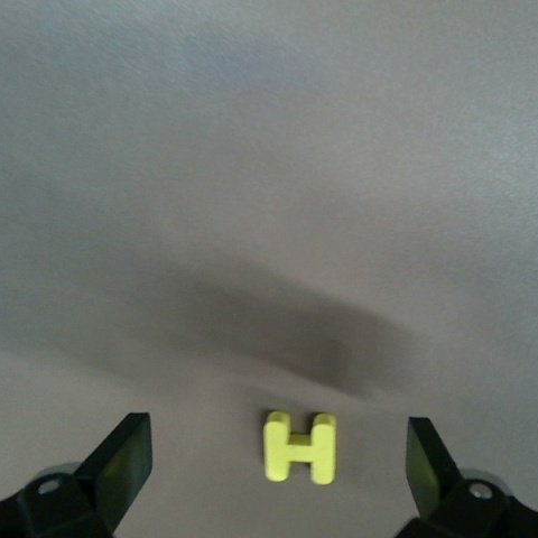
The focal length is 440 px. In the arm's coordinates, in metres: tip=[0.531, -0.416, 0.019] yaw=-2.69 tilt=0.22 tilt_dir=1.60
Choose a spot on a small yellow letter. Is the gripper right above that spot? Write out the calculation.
Small yellow letter: at (285, 447)
Where the gripper would land: (288, 403)
Error right in the picture ~ -0.001 m
Error up in the picture ~ -0.017 m
Picture right, in the arm's axes = (cos(yaw), sin(yaw)) = (cos(-2.69), sin(-2.69)) = (-0.900, -0.436)
Picture up, in the arm's axes = (-sin(yaw), cos(yaw)) = (0.436, -0.900)
Move = error right * picture right + error up * picture up = -0.001 * (-0.900, -0.436) + (-0.017) * (0.436, -0.900) = (-0.007, 0.016) m
New position = tip + move = (0.531, -0.416) + (-0.007, 0.016) = (0.524, -0.400) m
Length of the move = sqrt((-0.007)**2 + 0.016**2) = 0.017 m
Lined up (within 0.02 m)? 0.017 < 0.02, so yes
